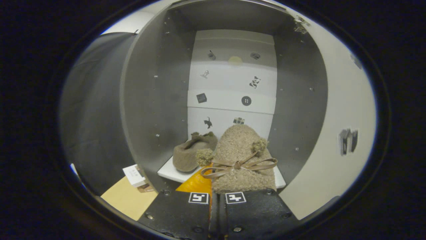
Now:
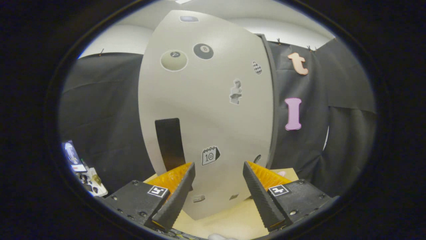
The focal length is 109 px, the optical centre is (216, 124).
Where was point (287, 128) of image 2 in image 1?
hidden
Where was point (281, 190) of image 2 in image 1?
on the gripper
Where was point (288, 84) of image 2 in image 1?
hidden
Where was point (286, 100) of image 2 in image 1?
hidden
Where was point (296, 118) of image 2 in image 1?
hidden
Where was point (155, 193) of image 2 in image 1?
on the gripper
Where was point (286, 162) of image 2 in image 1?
hidden
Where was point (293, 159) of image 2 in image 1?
hidden
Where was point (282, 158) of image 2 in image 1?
hidden
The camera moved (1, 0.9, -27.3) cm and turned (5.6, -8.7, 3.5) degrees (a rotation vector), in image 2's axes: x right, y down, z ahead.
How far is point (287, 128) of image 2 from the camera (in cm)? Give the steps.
Same point in image 1: hidden, so can't triangulate
Depth by eye ≈ 78.4 cm
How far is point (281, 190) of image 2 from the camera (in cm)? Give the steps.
Same point in image 1: it moves with the camera, so can't triangulate
Depth by eye ≈ 6.5 cm
